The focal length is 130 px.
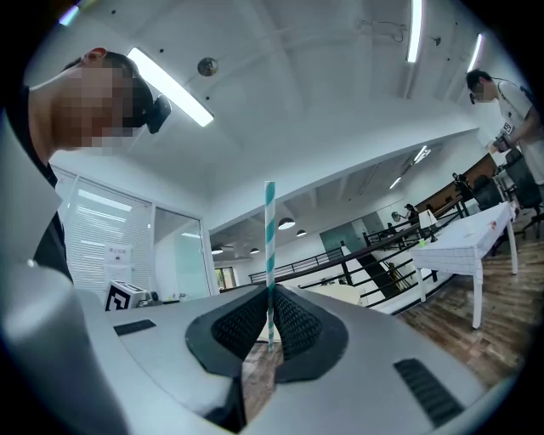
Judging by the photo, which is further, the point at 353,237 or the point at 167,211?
the point at 353,237

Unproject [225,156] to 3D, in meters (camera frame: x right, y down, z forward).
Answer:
(-0.999, -1.352, 2.469)

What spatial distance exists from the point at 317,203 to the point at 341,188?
5.047 ft

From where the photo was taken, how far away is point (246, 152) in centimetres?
254.9

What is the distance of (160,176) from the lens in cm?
175.7

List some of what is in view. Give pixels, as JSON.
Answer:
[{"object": "straw", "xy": [269, 238]}]

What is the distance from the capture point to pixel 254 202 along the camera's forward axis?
213.5 cm

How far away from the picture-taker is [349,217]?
6593 mm

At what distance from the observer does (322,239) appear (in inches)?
280.54

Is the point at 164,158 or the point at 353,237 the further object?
the point at 353,237

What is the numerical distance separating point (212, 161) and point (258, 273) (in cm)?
685.6

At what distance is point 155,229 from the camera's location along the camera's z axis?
1.51m

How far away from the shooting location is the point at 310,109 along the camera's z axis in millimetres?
2016

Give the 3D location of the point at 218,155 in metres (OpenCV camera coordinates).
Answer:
(-1.133, -1.355, 2.372)

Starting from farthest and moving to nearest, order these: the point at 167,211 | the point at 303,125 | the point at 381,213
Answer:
the point at 381,213
the point at 303,125
the point at 167,211

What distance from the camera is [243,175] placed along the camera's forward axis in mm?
2420

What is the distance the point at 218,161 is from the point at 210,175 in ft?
1.44

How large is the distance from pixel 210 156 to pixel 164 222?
5.140 feet
